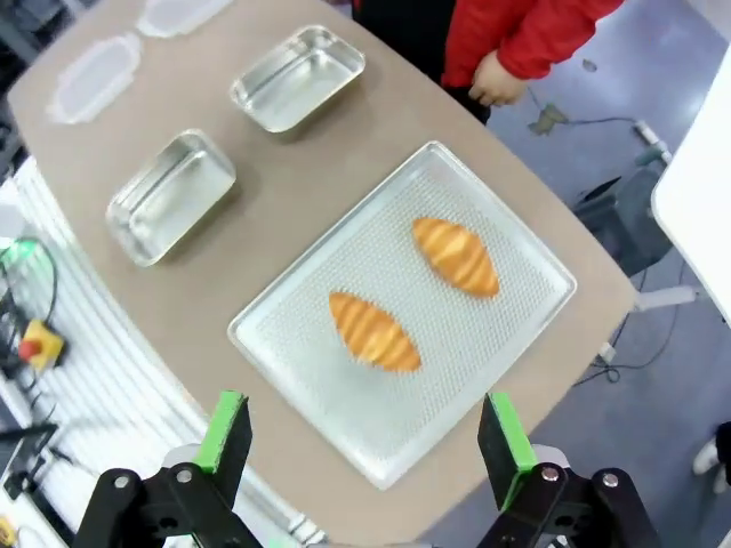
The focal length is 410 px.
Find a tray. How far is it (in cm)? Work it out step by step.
Pixel: (382, 417)
Endpoints: (302, 413), (510, 210)
Span in the image = sqrt((510 - 302)^2 + (413 - 210)^2) = 291 px
Physical span: about 41.1 cm
Depth = focal length * physical span / span in the image = 410 * 41.1 / 291 = 57.9 cm
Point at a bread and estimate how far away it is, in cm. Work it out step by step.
Pixel: (371, 333)
Endpoints: (331, 294), (408, 372)
Span in the image = sqrt((408 - 331)^2 + (372 - 294)^2) = 110 px
Physical span: about 14.1 cm
Depth = focal length * physical span / span in the image = 410 * 14.1 / 110 = 52.6 cm
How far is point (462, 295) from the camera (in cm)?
56.2
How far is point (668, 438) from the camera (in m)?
1.39
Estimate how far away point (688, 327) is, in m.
1.46
